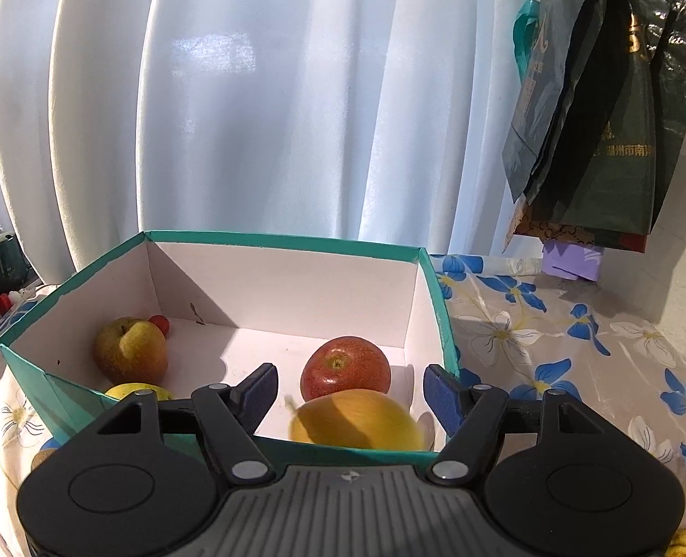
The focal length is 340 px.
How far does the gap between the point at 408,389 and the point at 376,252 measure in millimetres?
120

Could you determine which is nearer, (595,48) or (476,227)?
(595,48)

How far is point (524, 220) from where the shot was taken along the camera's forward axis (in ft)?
1.19

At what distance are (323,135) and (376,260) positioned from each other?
0.800ft

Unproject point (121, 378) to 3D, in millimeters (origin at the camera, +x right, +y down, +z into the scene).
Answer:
(-179, 79, 223)

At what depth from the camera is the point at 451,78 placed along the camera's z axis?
400mm

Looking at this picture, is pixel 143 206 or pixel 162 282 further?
pixel 143 206

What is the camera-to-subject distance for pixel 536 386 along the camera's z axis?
0.27 meters

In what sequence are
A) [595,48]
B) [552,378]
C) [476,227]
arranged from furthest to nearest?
1. [476,227]
2. [552,378]
3. [595,48]

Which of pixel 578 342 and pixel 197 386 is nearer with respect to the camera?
pixel 197 386

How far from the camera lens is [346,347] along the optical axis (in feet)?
0.79

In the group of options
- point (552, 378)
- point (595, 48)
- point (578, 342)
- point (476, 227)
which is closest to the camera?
point (595, 48)

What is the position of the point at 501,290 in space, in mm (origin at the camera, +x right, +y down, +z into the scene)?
(222, 16, 444)

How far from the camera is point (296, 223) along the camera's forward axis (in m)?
0.50

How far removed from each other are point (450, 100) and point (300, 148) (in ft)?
0.73

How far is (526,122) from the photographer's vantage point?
12.42 inches

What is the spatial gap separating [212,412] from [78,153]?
1.602ft

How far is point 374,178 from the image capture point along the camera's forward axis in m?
0.48

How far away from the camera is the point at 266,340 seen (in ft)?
1.08

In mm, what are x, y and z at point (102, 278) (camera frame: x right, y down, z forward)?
(-216, -2, 252)

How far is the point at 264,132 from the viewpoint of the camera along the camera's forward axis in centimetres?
42.8

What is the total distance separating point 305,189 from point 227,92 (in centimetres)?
18.0

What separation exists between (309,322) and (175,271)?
0.491 feet
